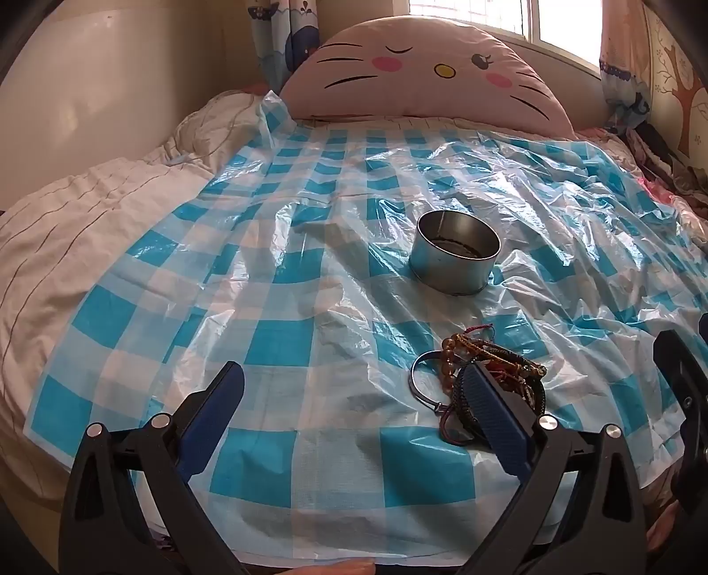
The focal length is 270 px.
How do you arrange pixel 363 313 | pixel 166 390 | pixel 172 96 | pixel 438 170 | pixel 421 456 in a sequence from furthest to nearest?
pixel 172 96 > pixel 438 170 > pixel 363 313 > pixel 166 390 > pixel 421 456

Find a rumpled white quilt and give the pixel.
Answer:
[89, 212]

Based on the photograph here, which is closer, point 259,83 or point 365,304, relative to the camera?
point 365,304

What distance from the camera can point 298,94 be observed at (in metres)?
0.74

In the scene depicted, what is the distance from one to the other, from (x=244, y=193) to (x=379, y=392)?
16.12 inches

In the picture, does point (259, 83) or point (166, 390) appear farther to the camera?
point (259, 83)

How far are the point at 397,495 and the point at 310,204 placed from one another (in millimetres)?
388

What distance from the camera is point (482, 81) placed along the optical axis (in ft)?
2.10

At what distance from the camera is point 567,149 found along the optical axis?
21.52 inches

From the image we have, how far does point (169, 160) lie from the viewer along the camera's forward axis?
0.56 meters

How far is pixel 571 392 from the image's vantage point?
0.16 meters

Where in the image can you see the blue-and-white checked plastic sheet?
(275, 345)

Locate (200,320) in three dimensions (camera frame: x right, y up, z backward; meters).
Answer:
(-0.145, -0.031, -0.232)

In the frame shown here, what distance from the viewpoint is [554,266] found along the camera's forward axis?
281mm

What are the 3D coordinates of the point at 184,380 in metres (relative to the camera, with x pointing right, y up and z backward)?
(-0.134, -0.074, -0.180)

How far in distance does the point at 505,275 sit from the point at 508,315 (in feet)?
0.24

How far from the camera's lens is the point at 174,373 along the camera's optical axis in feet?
0.58

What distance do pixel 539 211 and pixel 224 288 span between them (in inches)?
18.19

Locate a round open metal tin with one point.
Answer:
(453, 252)

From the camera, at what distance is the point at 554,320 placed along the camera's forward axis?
0.24 m
